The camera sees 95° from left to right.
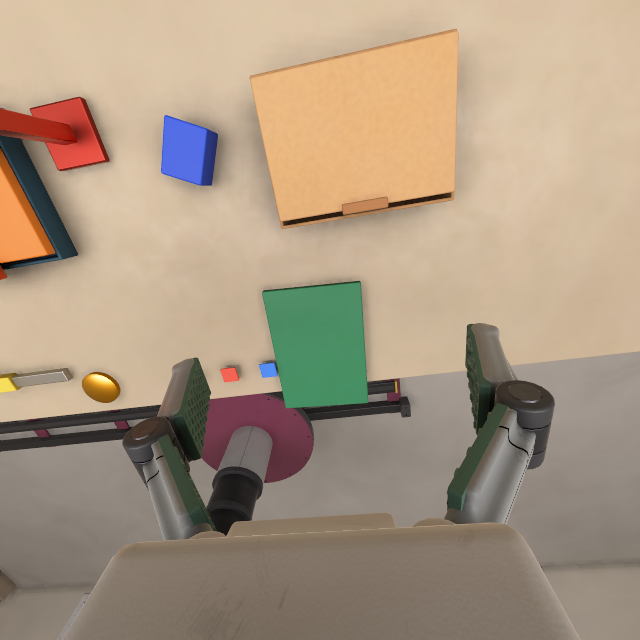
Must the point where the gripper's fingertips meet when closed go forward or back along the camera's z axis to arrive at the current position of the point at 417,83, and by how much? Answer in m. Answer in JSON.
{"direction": "forward", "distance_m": 0.062}

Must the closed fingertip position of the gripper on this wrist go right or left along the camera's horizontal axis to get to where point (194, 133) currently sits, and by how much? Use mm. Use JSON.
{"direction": "left", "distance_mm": 120}

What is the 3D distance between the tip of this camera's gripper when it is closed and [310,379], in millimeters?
255

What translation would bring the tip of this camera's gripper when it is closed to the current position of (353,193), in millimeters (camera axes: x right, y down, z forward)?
(24, -131, 96)

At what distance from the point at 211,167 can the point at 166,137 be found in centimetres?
4.4

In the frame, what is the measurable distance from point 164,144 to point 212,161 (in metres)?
0.04

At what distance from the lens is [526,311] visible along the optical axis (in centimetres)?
35.9

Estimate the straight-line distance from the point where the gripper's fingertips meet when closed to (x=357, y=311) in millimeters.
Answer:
209

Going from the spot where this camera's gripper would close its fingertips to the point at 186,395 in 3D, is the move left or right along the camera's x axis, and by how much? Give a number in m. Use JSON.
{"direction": "left", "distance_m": 0.063}

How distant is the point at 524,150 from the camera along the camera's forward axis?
0.29 metres

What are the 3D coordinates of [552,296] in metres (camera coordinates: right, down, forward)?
(0.277, -0.028, 0.350)

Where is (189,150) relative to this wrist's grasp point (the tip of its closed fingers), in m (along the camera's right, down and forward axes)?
(-0.128, -0.181, 0.118)

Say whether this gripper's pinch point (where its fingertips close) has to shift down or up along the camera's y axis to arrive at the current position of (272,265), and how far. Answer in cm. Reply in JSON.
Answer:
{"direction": "up", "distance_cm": 8.6}

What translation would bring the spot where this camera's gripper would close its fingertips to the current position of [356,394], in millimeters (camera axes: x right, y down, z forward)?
(46, 83, 254)

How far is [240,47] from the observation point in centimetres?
26.6

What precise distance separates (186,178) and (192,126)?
1.76 inches

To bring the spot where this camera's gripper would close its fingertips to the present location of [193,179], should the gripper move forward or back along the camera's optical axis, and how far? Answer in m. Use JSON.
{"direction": "forward", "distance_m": 0.128}

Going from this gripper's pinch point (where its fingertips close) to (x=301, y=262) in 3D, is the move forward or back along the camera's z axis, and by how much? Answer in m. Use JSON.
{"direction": "forward", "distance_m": 0.188}

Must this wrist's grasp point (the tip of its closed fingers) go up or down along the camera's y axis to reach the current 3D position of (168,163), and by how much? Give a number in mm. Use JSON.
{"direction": "up", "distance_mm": 171}

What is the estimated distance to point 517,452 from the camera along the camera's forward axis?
8.4 centimetres
